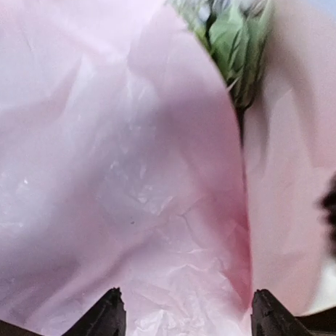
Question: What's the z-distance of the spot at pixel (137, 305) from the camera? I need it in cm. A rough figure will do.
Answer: Its depth is about 14 centimetres.

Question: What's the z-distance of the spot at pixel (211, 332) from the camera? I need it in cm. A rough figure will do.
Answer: 15 centimetres or so.

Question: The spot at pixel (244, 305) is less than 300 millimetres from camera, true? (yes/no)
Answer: yes

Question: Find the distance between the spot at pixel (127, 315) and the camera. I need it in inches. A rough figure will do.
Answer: Looks like 5 inches.

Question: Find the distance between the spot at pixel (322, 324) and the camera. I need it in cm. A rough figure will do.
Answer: 9 centimetres from the camera.

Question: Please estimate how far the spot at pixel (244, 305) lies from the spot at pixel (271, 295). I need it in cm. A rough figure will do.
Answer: Roughly 10 centimetres.

